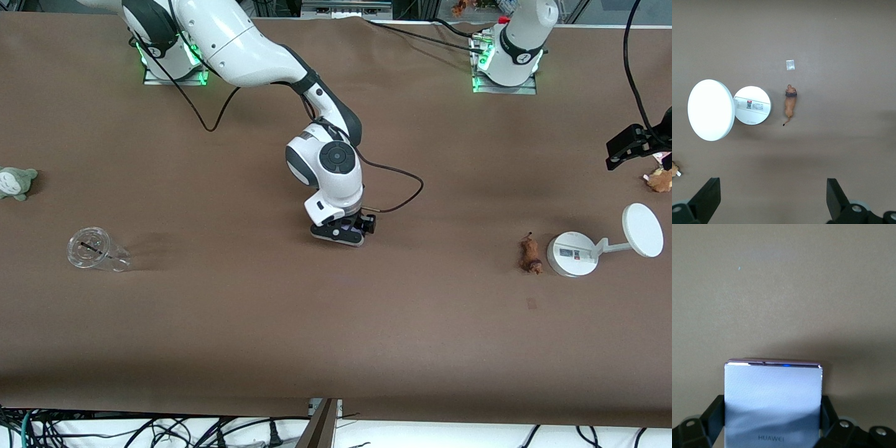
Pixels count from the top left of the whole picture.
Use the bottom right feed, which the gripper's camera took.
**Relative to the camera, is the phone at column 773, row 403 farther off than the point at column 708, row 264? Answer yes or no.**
no

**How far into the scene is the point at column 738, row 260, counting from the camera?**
about 15.8 cm

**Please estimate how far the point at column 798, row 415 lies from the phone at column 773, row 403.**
about 2.1 cm

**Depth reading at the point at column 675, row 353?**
about 16.8 cm

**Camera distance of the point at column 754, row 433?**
about 13.6 cm

